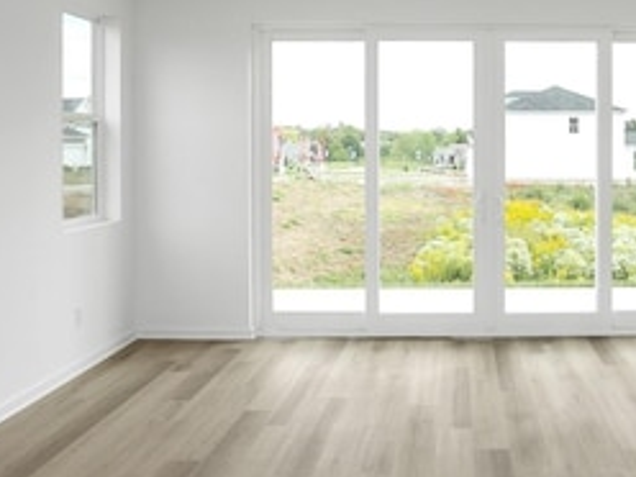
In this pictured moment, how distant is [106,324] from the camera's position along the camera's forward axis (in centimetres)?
603

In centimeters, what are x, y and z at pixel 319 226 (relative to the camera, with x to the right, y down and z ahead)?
(3, -9, 630)

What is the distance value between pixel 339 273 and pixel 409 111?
1.26 meters

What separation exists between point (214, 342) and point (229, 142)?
4.53ft

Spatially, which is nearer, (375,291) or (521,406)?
(521,406)

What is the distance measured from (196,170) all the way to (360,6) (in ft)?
5.30

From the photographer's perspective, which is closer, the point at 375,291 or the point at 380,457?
the point at 380,457

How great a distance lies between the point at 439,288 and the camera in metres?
6.16

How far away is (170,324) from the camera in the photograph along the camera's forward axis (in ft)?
21.1

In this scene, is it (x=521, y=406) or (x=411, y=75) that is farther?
(x=411, y=75)

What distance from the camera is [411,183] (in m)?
6.10

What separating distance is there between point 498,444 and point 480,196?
2.40m

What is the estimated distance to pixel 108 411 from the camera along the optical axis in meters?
4.85

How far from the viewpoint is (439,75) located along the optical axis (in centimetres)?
598

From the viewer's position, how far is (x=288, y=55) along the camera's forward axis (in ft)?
20.3

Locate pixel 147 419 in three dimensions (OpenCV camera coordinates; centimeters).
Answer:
(-81, 88, 468)

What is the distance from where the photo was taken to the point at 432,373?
17.2 feet

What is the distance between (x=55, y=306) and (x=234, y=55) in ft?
6.61

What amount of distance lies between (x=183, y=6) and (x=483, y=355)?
3.17 metres

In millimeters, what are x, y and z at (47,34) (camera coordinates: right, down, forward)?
(-1471, -1153, 5066)

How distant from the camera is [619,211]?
19.4 feet
